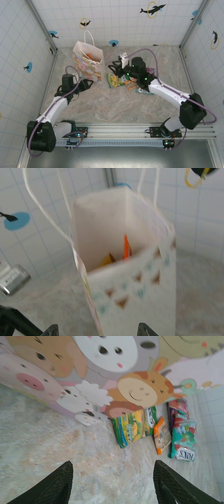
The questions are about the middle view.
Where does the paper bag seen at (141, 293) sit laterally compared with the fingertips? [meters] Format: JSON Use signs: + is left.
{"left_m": -0.049}
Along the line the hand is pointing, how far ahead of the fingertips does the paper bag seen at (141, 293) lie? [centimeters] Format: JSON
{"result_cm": 10.6}
